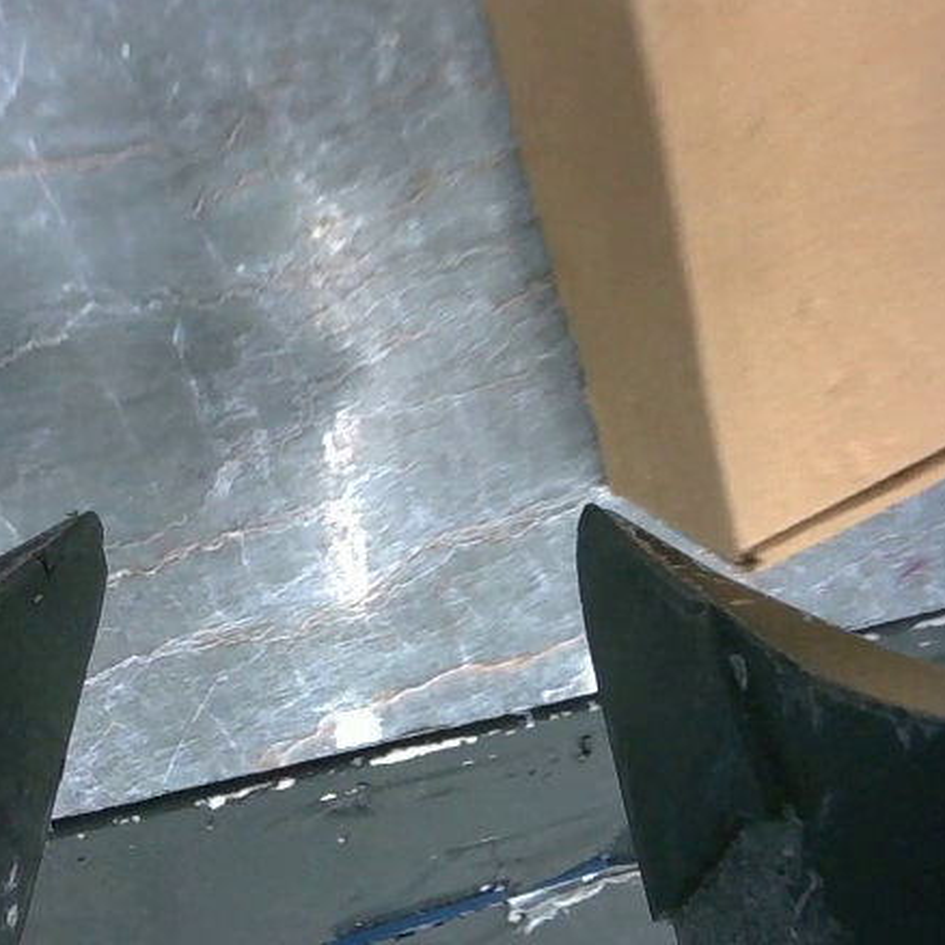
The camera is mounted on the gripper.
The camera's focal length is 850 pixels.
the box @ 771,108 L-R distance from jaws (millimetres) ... 83 to the right
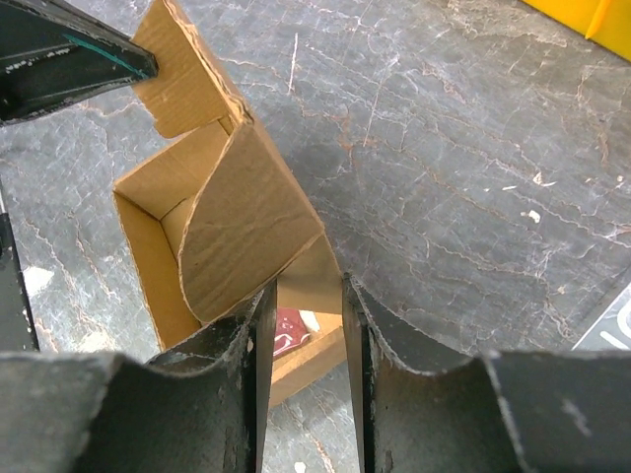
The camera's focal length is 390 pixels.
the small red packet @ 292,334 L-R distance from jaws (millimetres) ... 11 to the left
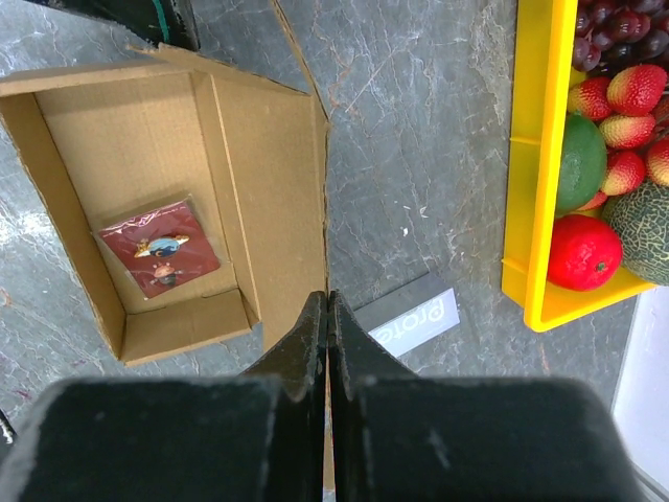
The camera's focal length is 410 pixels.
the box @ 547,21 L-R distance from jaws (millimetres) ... 167 to the right
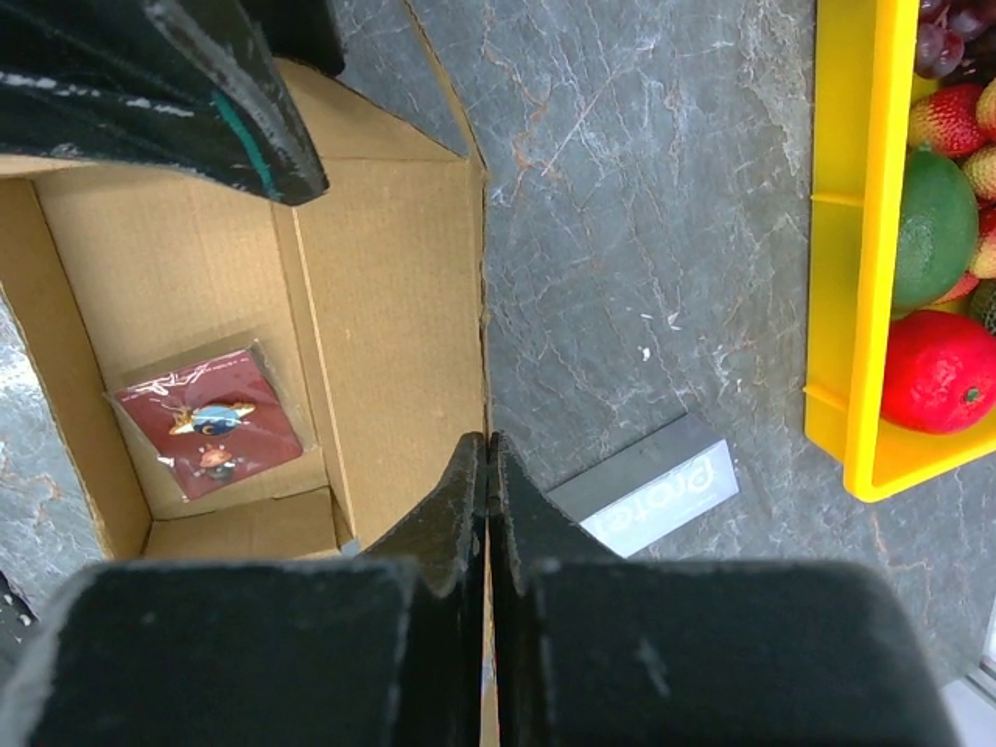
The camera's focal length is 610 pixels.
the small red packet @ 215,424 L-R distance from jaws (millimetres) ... 127 to the left
